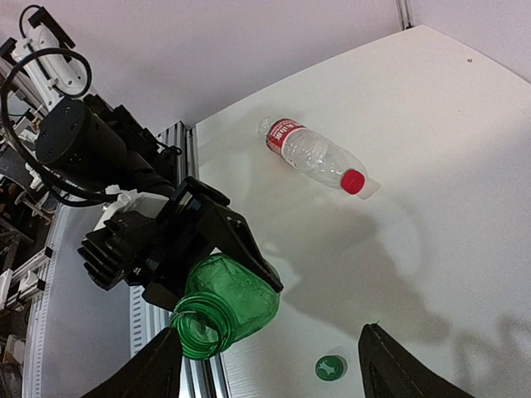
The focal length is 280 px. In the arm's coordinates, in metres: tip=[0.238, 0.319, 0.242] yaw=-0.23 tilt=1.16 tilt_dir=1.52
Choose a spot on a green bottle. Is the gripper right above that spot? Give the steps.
Green bottle: pixel (205, 321)
Where the gripper would land: (353, 371)
Offset right in the image ≈ -0.033 m
Offset up in the image ≈ 0.013 m
Image right, in the arm's axes = (cos(yaw), sin(yaw)) = (cos(-0.23), sin(-0.23)) = (0.974, -0.228)
Image up, in the arm's axes = (-sin(yaw), cos(yaw)) = (0.228, 0.974)
Move = offset right × image right + offset up × image up = -0.033 × (0.974, -0.228) + 0.013 × (0.228, 0.974) = (-0.029, 0.020) m
New position = tip + move = (0.238, 0.319) + (-0.029, 0.020) = (0.209, 0.339) m
Length of the move = √((-0.029)² + 0.020²) = 0.035 m
Lined up (within 0.02 m)? 0.035 ≥ 0.02, so no
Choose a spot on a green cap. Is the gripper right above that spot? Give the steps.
Green cap: pixel (330, 368)
Where the gripper would land: (353, 371)
Offset right in the image ≈ -0.022 m
Offset up in the image ≈ 0.006 m
Image right, in the arm's axes = (cos(yaw), sin(yaw)) = (cos(-0.23), sin(-0.23)) = (0.974, -0.228)
Image up, in the arm's axes = (-sin(yaw), cos(yaw)) = (0.228, 0.974)
Move = offset right × image right + offset up × image up = -0.022 × (0.974, -0.228) + 0.006 × (0.228, 0.974) = (-0.020, 0.011) m
New position = tip + move = (0.238, 0.319) + (-0.020, 0.011) = (0.218, 0.330) m
Length of the move = √((-0.020)² + 0.011²) = 0.023 m
Lined up (within 0.02 m)? 0.023 ≥ 0.02, so no
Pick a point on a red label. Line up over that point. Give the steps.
Red label: pixel (279, 132)
Where the gripper would land: (353, 371)
Offset right in the image ≈ -0.047 m
Offset up in the image ≈ 0.351 m
Image right, in the arm's axes = (cos(yaw), sin(yaw)) = (cos(-0.23), sin(-0.23)) = (0.974, -0.228)
Image up, in the arm's axes = (-sin(yaw), cos(yaw)) = (0.228, 0.974)
Move = offset right × image right + offset up × image up = -0.047 × (0.974, -0.228) + 0.351 × (0.228, 0.974) = (0.034, 0.353) m
New position = tip + move = (0.238, 0.319) + (0.034, 0.353) = (0.272, 0.672) m
Length of the move = √(0.034² + 0.353²) = 0.355 m
Lined up before the move (within 0.02 m)? 0.355 ≥ 0.02, so no
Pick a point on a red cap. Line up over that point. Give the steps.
Red cap: pixel (353, 180)
Where the gripper would land: (353, 371)
Offset right in the image ≈ 0.043 m
Offset up in the image ≈ 0.227 m
Image right, in the arm's axes = (cos(yaw), sin(yaw)) = (cos(-0.23), sin(-0.23)) = (0.974, -0.228)
Image up, in the arm's axes = (-sin(yaw), cos(yaw)) = (0.228, 0.974)
Move = offset right × image right + offset up × image up = 0.043 × (0.974, -0.228) + 0.227 × (0.228, 0.974) = (0.094, 0.211) m
New position = tip + move = (0.238, 0.319) + (0.094, 0.211) = (0.332, 0.530) m
Length of the move = √(0.094² + 0.211²) = 0.231 m
Lined up before the move (within 0.02 m)? 0.231 ≥ 0.02, so no
